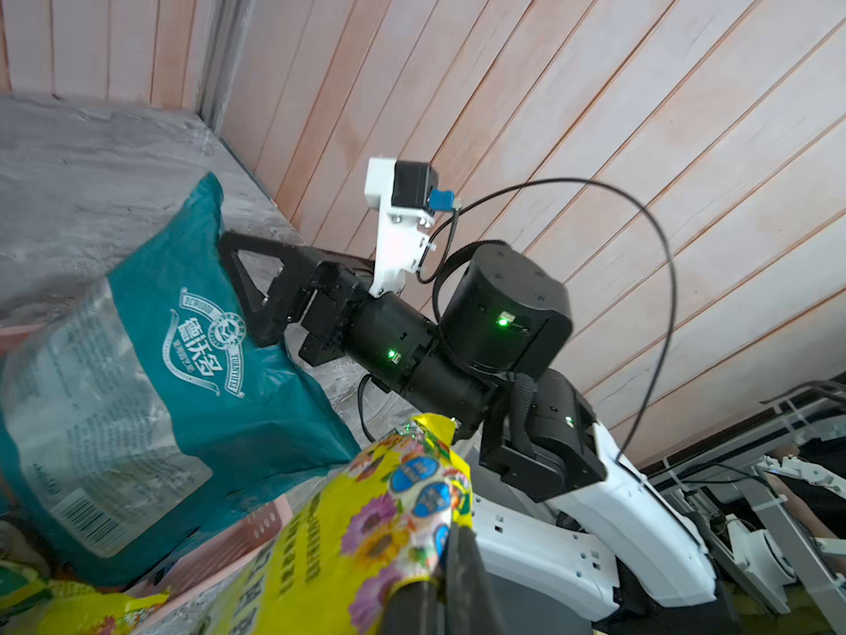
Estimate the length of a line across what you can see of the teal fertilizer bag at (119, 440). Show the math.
True span ≈ 16.8 cm
Edge pixels: (53, 323), (182, 552)
Span in pixels = √((182 − 53)² + (552 − 323)²) = 263 px
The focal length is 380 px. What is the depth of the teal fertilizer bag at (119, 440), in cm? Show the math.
Depth = focal length × true span / span in pixels = 380 × 16.8 / 263 = 24.3 cm
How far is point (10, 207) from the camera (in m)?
0.437
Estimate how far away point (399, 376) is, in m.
0.266
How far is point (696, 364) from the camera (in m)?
0.537
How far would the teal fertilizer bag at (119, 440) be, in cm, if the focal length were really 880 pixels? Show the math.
Depth = focal length × true span / span in pixels = 880 × 16.8 / 263 = 56.2 cm
